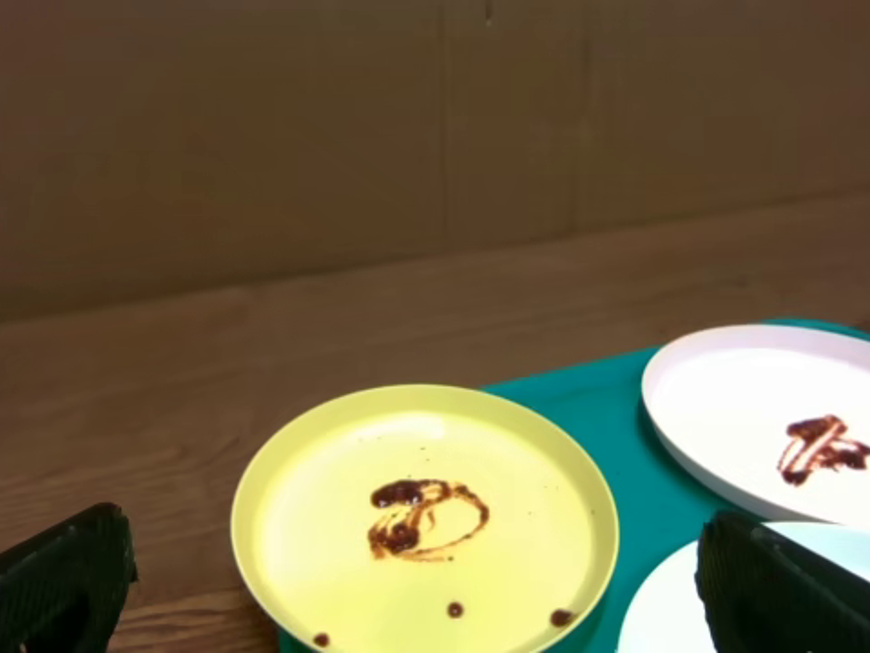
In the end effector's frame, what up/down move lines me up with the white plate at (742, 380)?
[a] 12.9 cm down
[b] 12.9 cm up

a

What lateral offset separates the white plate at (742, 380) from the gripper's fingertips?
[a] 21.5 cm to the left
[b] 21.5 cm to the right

b

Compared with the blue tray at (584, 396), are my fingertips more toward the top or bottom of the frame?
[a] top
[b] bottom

b

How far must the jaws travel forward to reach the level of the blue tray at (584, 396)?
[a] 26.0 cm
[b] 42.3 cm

a

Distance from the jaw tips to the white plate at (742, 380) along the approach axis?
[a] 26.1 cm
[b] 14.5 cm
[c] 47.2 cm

a

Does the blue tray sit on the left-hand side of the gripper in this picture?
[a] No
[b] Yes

a

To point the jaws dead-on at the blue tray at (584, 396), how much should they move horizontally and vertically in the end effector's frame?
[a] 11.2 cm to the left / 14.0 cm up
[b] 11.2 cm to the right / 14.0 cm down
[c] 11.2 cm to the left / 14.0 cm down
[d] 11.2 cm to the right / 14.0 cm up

b

